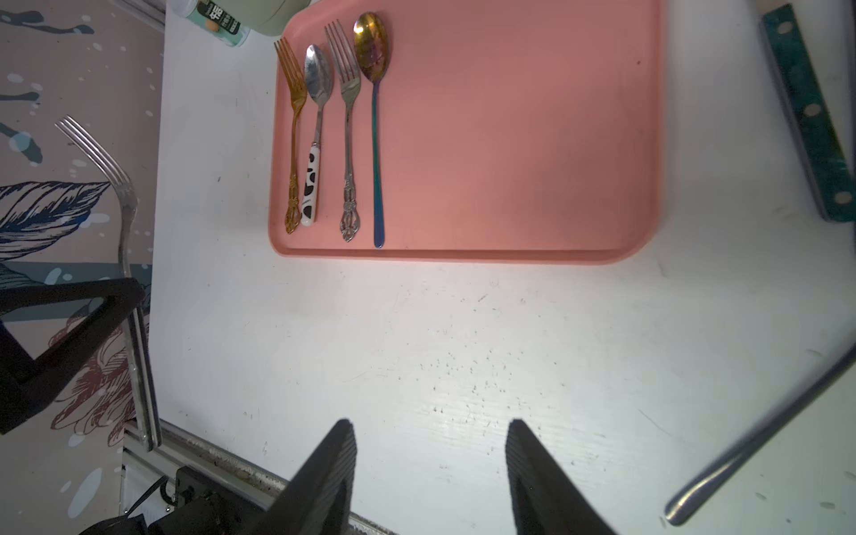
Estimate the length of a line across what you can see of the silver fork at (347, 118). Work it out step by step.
Actual size ~ 21.1 cm
Endpoints: (340, 24), (356, 232)
Size in pixels = sqrt((356 - 340)**2 + (232 - 24)**2) = 209 px
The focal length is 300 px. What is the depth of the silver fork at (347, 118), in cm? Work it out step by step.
Distance from the camera = focal length * actual size / size in pixels = 300 * 21.1 / 209 = 30.3 cm
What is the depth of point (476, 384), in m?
0.25
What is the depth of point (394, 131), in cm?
29.4
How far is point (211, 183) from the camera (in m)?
0.45
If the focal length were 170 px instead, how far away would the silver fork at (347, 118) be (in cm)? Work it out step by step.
Distance from the camera = focal length * actual size / size in pixels = 170 * 21.1 / 209 = 17.2 cm
